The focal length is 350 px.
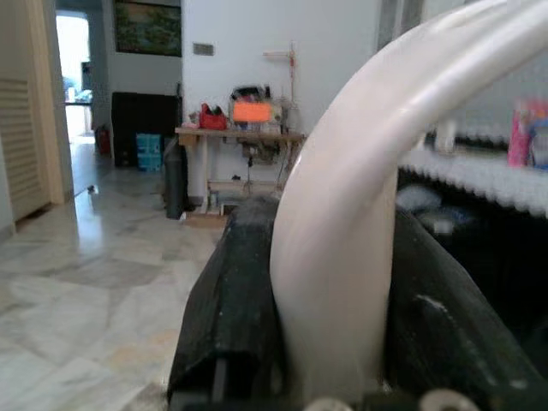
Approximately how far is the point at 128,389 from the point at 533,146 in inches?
56.68

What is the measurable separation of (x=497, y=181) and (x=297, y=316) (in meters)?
1.299

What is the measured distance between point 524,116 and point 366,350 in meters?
1.392

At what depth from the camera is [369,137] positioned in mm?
85

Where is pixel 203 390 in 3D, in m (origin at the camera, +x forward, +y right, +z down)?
(0.083, -0.017, 0.045)

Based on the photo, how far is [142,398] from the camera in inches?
38.29

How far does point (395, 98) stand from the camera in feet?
0.275

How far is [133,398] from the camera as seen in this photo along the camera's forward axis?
97.0 cm

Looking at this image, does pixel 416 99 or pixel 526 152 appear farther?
pixel 526 152

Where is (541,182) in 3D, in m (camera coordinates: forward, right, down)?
(0.987, 0.768, -0.052)

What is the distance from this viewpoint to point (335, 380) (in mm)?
65

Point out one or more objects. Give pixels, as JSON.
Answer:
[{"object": "cream dustpan handle", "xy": [360, 214]}]

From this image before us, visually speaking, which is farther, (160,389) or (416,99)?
(160,389)

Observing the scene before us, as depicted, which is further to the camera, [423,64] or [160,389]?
[160,389]

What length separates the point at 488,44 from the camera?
0.073 m

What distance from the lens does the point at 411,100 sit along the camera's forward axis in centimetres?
8.0

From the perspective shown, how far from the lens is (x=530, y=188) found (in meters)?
1.020
